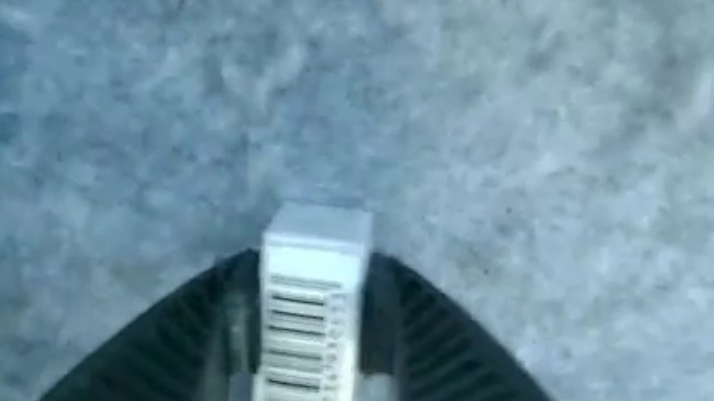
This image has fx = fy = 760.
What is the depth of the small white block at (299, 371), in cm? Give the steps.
True size: about 1.6 cm
Edge pixels: (256, 368), (356, 375)
Size in the image = sqrt((356 - 256)^2 + (375 - 368)^2) = 100 px
Distance from the camera = focal length * true size / size in the image = 760 * 1.6 / 100 = 12.2 cm
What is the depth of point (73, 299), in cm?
13.0
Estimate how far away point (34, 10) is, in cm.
11.7
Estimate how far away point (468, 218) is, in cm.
12.5
